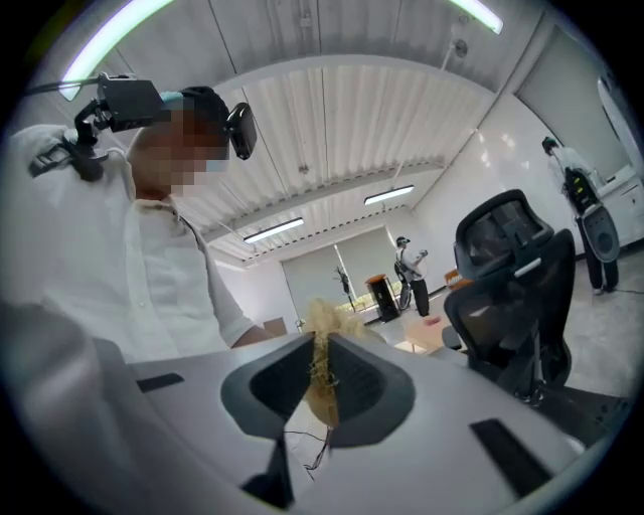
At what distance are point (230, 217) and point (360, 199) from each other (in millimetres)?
2687

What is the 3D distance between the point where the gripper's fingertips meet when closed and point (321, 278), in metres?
3.992

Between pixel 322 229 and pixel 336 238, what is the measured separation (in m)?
0.467

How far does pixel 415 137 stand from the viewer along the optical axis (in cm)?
182.7

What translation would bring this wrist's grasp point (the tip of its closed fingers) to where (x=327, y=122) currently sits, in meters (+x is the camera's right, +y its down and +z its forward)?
(0.037, -1.583, 1.271)

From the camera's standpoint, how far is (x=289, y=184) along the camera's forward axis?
2194 millimetres

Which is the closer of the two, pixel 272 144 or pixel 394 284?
pixel 272 144

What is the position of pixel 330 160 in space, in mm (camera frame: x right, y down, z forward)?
(83, -1407, 1973)

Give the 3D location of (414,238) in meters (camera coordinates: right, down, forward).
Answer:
(2.545, -0.539, 3.958)

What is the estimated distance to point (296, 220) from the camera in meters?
2.636

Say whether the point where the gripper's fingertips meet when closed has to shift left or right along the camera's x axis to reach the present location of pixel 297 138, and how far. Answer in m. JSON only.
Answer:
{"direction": "left", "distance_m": 0.313}

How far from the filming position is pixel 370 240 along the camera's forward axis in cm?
415.6

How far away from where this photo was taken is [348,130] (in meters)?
1.546

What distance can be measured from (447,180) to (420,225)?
1.570 m

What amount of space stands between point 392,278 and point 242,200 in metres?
3.875

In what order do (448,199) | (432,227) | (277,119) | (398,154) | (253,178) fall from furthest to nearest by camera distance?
(432,227) > (448,199) > (398,154) > (253,178) > (277,119)

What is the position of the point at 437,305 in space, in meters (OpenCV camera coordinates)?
(2.398, 1.016, 2.736)

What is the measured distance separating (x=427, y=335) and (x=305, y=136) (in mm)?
2472

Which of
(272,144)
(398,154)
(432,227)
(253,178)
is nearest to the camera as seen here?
(272,144)

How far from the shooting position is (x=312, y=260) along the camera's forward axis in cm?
418.5

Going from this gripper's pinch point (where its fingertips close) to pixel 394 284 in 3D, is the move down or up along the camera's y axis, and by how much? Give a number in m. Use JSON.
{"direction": "down", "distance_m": 0.658}

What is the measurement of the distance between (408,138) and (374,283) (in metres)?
3.032

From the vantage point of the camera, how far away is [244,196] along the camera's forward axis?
206.6 cm

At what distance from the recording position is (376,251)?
408.1 centimetres

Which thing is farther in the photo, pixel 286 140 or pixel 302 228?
pixel 302 228

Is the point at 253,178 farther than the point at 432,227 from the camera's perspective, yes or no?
No

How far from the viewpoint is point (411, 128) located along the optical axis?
5.388 ft
